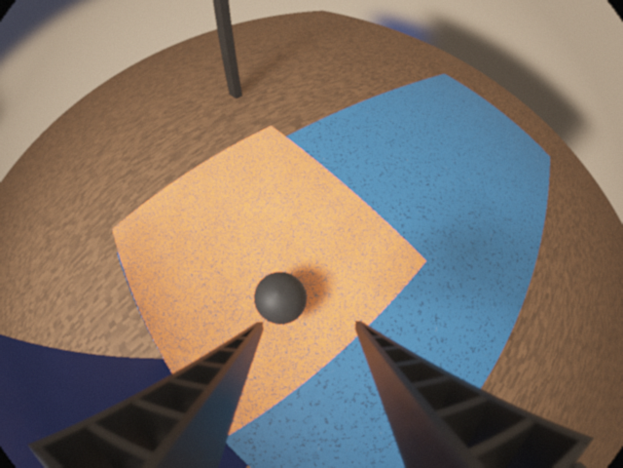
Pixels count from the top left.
**How far to go forward till I'm level with the ball?**
Roughly 10.7 cm

**How much lateral travel brings the tool tip in line with the ball?**
Left 2.7 cm

**Find the offset of point (490, 222) from the fingertip point, expressed in the gripper frame.**
Right 32.8 cm, up 6.4 cm, forward 22.5 cm

**left/right + up/down from the tool axis to point (457, 213)**
Right 25.1 cm, up 7.9 cm

**how far is point (312, 272) off the gripper centerline, left or right?**
Right 0.5 cm

